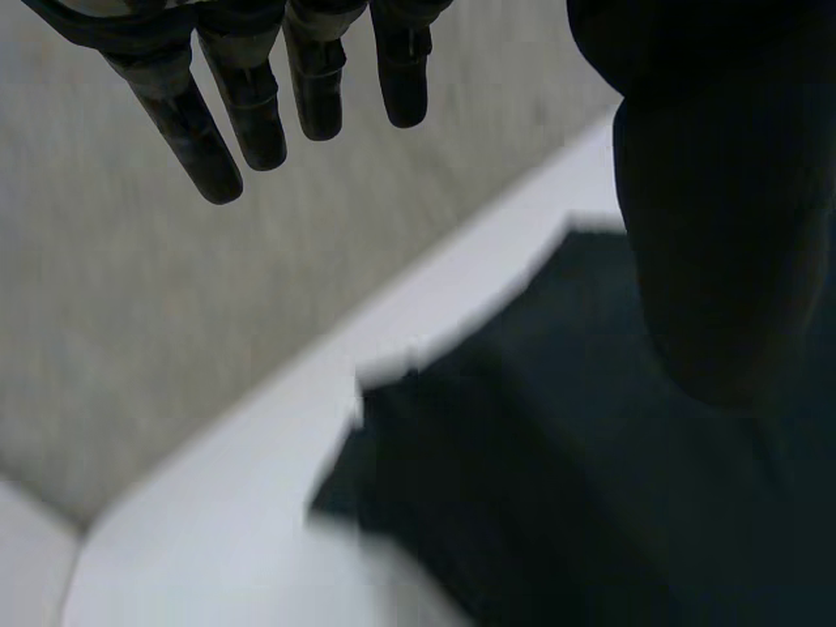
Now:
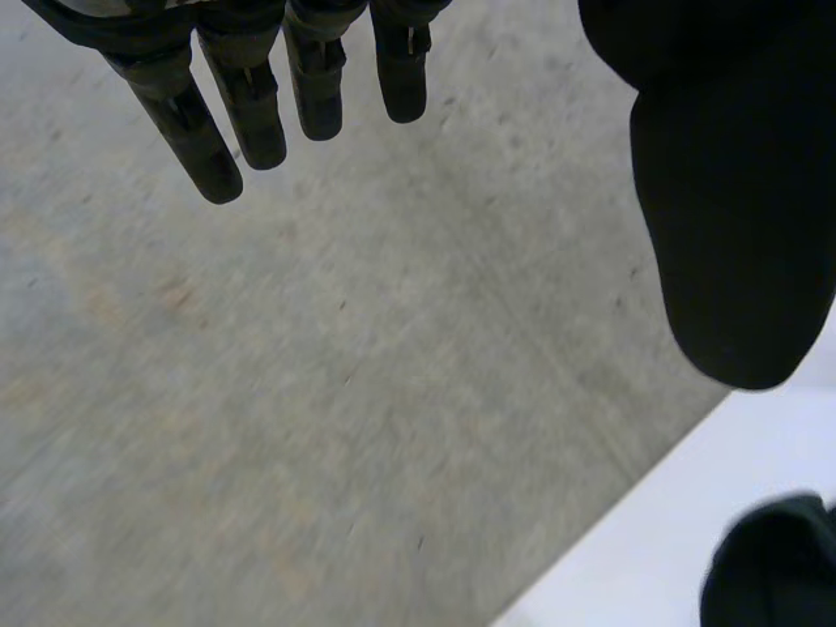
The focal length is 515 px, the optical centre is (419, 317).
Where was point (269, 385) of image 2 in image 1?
[139, 137]
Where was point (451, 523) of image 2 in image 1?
[300, 260]
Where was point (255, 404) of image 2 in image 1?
[127, 152]
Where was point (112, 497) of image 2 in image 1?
[3, 221]
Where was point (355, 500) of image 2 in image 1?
[222, 239]
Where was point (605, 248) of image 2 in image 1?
[441, 44]
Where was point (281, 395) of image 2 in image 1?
[151, 146]
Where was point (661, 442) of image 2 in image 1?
[468, 212]
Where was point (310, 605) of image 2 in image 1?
[188, 314]
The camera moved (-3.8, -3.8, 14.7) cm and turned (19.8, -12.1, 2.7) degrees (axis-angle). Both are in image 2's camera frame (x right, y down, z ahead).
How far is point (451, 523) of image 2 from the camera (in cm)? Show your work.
Same point in image 1: (300, 260)
Lens distortion: small
With the camera's turn undone = (300, 260) rotated by (-19.8, 12.1, -2.7) degrees = (412, 443)
Shift in y = 443 - 523 = -80 px
Pixels from centre = 443 - 317 = 126 px
Depth = (focal length · move down - pixels from centre · move ahead) / shift = (515 · (-3.8) - 126 · 14.7) / (-80) = (-1957 - 1852.2) / (-80) = -3809.2 / (-80) = 47.6 cm
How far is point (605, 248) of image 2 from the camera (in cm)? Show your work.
Same point in image 1: (441, 44)
Lens distortion: small
With the camera's turn undone = (441, 44) rotated by (-19.8, 12.1, -2.7) degrees = (537, 236)
Shift in x = 537 - 605 = -68 px
Pixels from centre = 537 - 419 = 118 px
Depth = (focal length · move right - pixels from centre · move ahead) / shift = (515 · (-3.8) - 118 · 14.7) / (-68) = (-1957 - 1734.6) / (-68) = -3691.6 / (-68) = 54.3 cm
